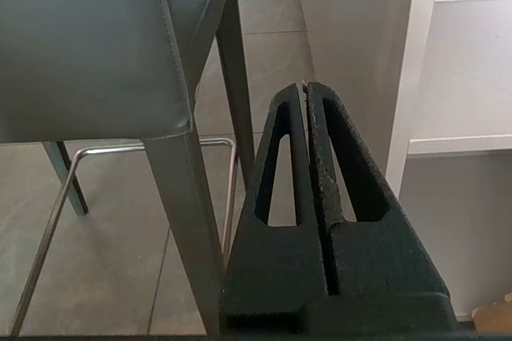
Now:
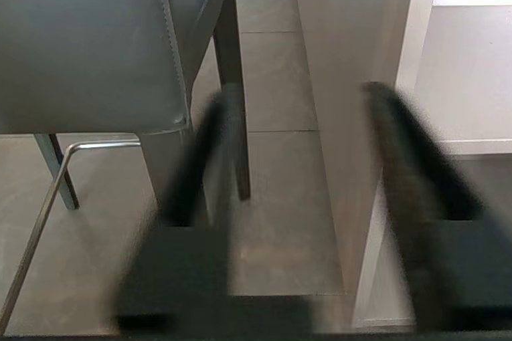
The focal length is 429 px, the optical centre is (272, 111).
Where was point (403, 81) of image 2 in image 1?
[407, 79]
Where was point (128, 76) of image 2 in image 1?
[130, 82]
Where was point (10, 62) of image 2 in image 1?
[13, 71]
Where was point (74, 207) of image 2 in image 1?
[83, 213]
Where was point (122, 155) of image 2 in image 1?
[129, 159]
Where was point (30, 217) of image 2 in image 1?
[40, 223]
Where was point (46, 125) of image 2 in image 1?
[48, 133]
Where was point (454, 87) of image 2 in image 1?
[459, 82]
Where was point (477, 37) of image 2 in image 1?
[482, 32]
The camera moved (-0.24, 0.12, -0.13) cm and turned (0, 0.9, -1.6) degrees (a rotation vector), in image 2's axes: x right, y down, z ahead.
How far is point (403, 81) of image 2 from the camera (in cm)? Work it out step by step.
Same point in image 1: (407, 79)
Lens distortion: small
Without the rotation = (407, 79) rotated by (0, -0.9, 1.6) degrees = (400, 83)
Disparity in x = 400 - 403 = -3 px, too small to triangulate
Depth by eye ≈ 35.8 cm
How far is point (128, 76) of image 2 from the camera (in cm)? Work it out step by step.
Same point in image 1: (130, 82)
Lens distortion: small
Without the rotation = (130, 82) rotated by (0, -0.9, 1.6) degrees = (123, 78)
Disparity in x = 123 - 128 = -5 px, too small to triangulate
Depth by eye ≈ 29.6 cm
